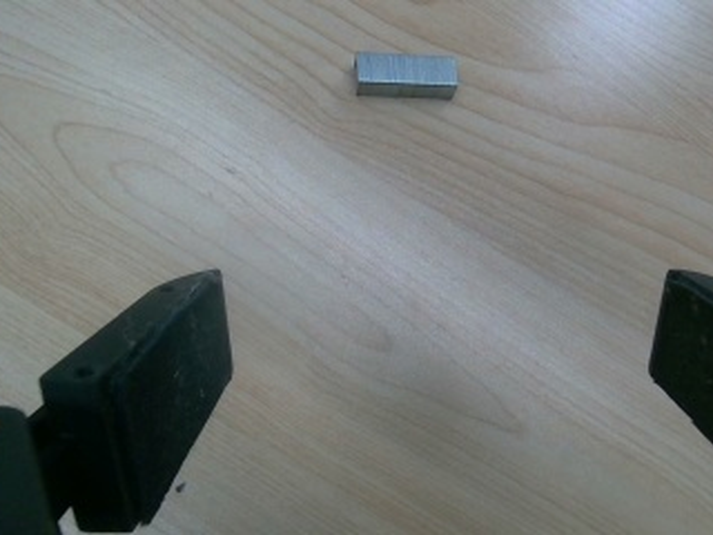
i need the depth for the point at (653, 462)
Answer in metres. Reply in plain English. The point at (653, 462) lies at roughly 0.147 m from the camera.
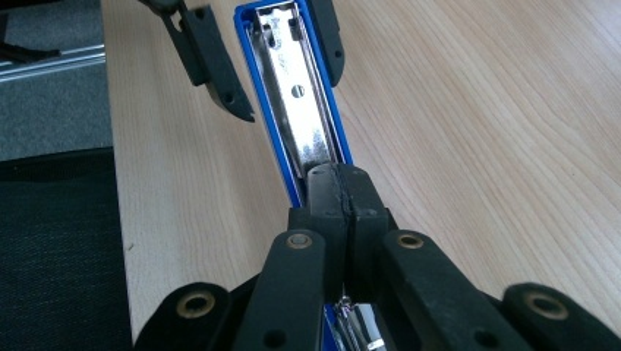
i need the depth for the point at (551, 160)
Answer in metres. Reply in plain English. The point at (551, 160) lies at roughly 0.181 m from the camera.
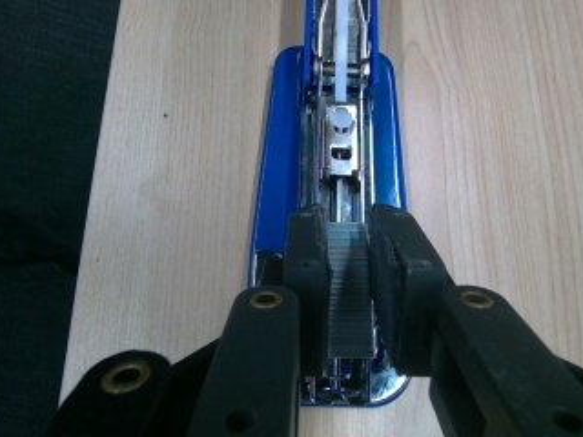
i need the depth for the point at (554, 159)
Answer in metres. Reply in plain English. The point at (554, 159) lies at roughly 0.158 m from the camera.
